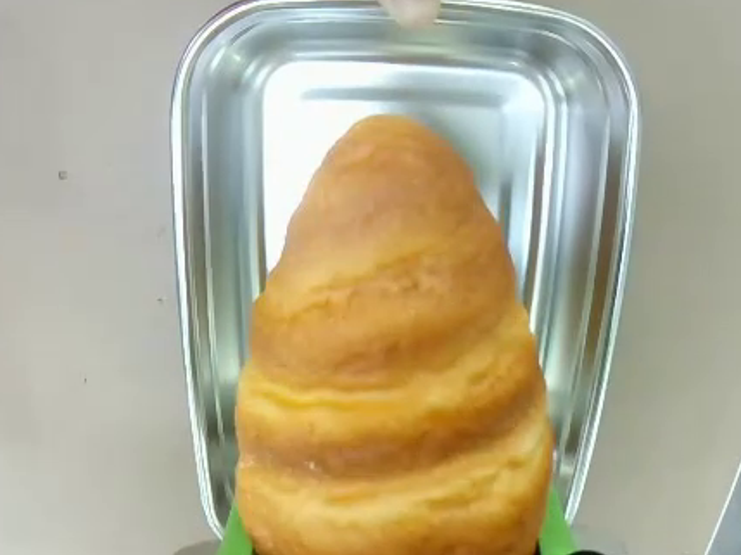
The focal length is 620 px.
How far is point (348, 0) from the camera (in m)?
0.14
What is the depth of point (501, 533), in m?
0.11
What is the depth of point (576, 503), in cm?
19.4
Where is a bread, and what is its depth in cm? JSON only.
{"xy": [394, 431], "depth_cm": 10.4}
